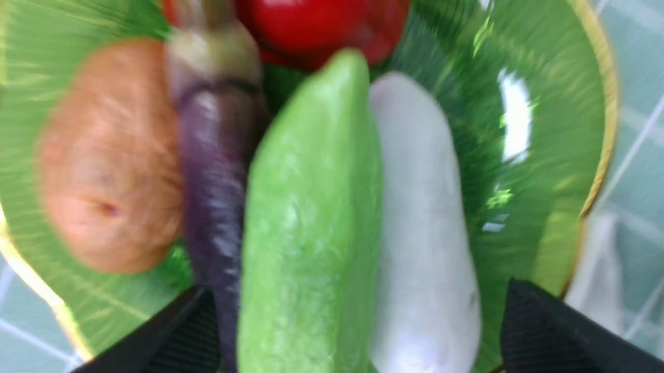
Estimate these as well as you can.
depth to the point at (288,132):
12.6 cm
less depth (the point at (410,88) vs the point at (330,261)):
the point at (330,261)
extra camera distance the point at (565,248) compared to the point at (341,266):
7.7 cm
